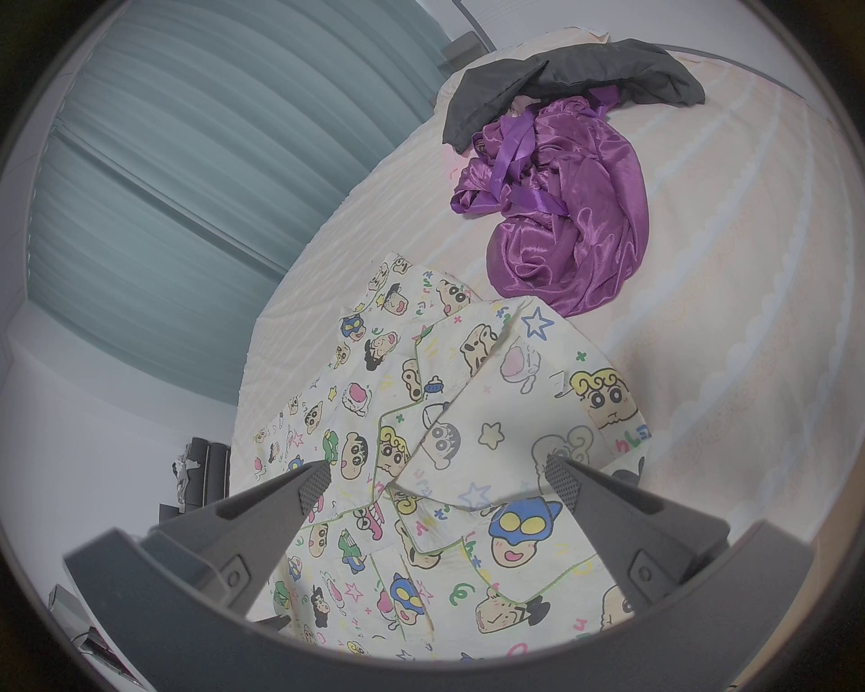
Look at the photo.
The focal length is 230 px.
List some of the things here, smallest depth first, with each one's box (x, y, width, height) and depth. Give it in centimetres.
1. purple satin garment: [451, 86, 198, 231], 17.4 cm
2. white cartoon print pajamas: [246, 254, 405, 406], 20.5 cm

